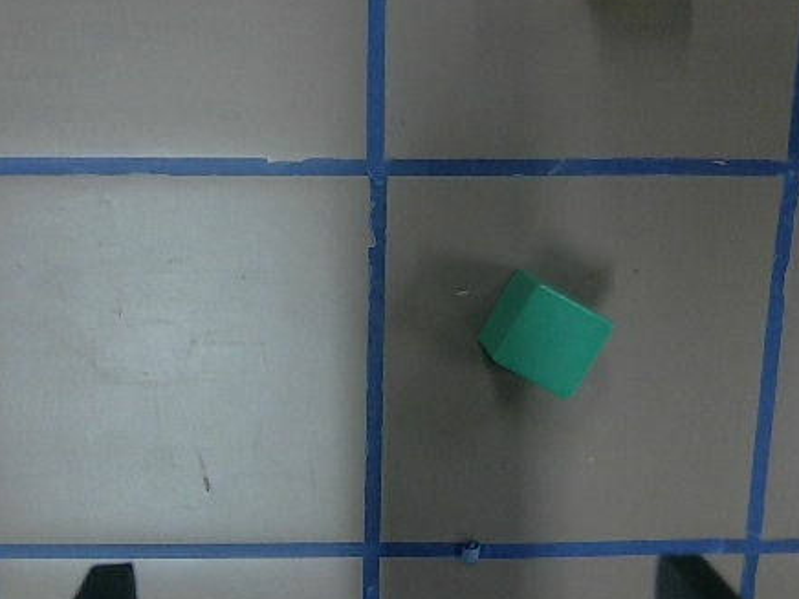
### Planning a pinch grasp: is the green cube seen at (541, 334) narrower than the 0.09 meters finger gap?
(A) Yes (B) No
A

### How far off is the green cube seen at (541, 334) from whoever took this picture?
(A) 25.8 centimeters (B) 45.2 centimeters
B

